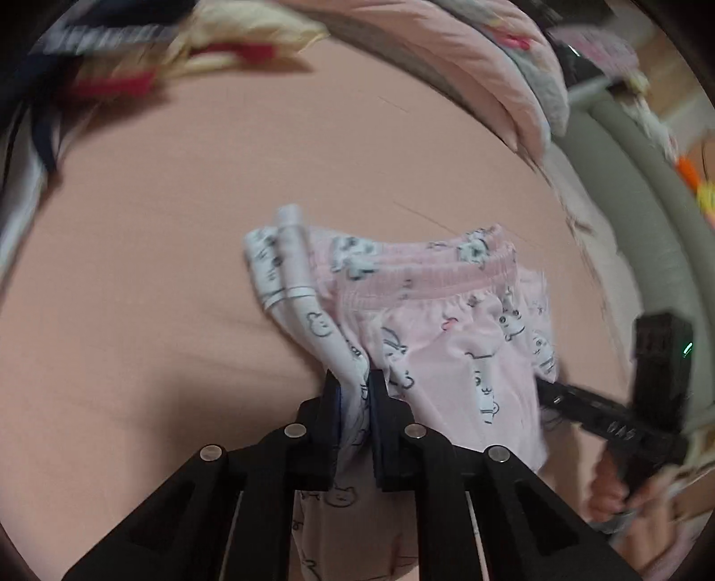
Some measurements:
Operator: What's the depth of pixel <455, 178> in this frame? A rough figure will do.
Robot: About 0.29 metres
Operator: Give me the range from the camera to pixel <414, 265>. A rough figure will do.
Robot: About 0.15 metres
Operator: Which is the closer of the two, pixel <544, 248> or pixel <553, 233>?
Robot: Pixel <544, 248>
Operator: How far is pixel <455, 178> located from pixel <418, 287>? A rough figure will do.
Robot: About 0.21 metres
Operator: Along the viewing direction, how far away is pixel <324, 444>? A rough figure will do.
Robot: About 0.08 metres
Operator: nearer the camera? pixel <418, 287> or pixel <372, 180>
Robot: Pixel <418, 287>
